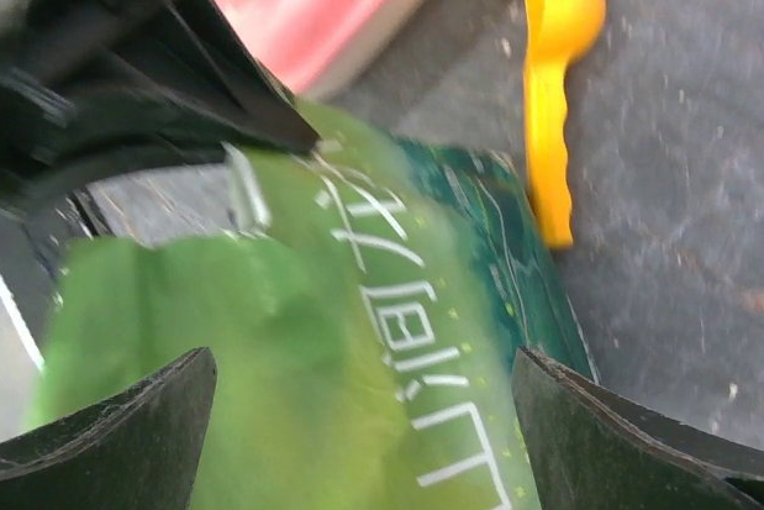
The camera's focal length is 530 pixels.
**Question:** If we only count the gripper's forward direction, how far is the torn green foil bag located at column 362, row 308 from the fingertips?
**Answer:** 1.5 in.

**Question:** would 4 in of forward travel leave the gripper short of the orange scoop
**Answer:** Yes.

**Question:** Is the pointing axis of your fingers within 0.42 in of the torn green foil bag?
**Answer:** No.

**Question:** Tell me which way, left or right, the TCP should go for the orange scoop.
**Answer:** Right.

